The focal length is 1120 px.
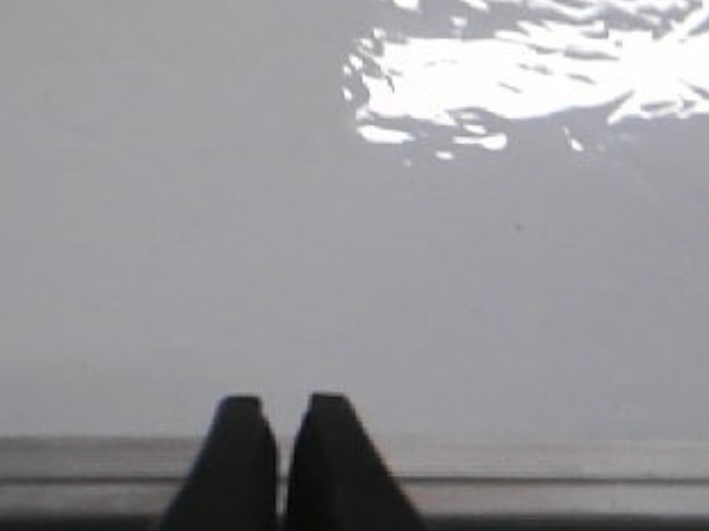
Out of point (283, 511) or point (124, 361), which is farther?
point (124, 361)

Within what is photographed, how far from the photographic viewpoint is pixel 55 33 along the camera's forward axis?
29.2 centimetres

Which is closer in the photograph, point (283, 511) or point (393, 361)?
point (283, 511)

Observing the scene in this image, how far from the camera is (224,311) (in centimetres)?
27.5

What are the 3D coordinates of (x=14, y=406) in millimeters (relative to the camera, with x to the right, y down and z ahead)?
(-81, 33, 268)

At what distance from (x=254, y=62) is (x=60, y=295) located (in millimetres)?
78

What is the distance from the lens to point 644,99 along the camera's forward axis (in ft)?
0.96

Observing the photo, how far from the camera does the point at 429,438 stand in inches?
10.58

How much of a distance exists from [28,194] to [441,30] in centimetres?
11.6

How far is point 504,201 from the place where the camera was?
0.931ft

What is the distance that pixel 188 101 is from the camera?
0.29 metres

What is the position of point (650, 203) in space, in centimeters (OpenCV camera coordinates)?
(7.3, -1.6, 28.4)

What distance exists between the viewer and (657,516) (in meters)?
0.26

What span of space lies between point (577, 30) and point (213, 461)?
22.6 cm

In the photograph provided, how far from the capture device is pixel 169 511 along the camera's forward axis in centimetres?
9.0

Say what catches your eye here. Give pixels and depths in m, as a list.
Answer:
- whiteboard (10, 112): 0.286 m

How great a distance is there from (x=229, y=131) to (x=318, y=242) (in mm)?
38
